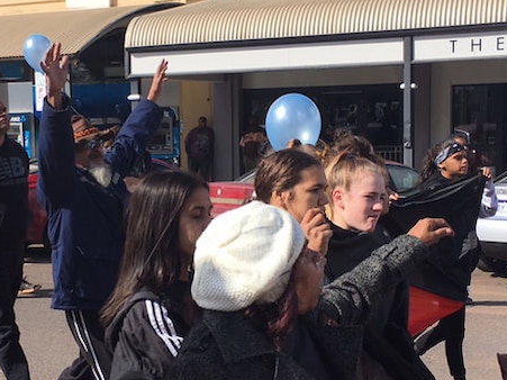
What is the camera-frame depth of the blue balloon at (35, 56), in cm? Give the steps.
Edges: (45, 35), (34, 71)
Actual span across the line of sight ≈ 33.1 cm
Span in pixels = sqrt((45 - 34)^2 + (71 - 35)^2) = 38 px
Focal length ≈ 900 px
Distance = focal length * actual span / span in pixels = 900 * 33.1 / 38 = 783.9 cm
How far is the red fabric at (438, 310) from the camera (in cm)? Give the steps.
Edges: (408, 305), (464, 305)
Actual span across the line of sight ≈ 31.1 cm
Span in pixels = 464 - 408 = 56 px
Distance = focal length * actual span / span in pixels = 900 * 31.1 / 56 = 499.8 cm
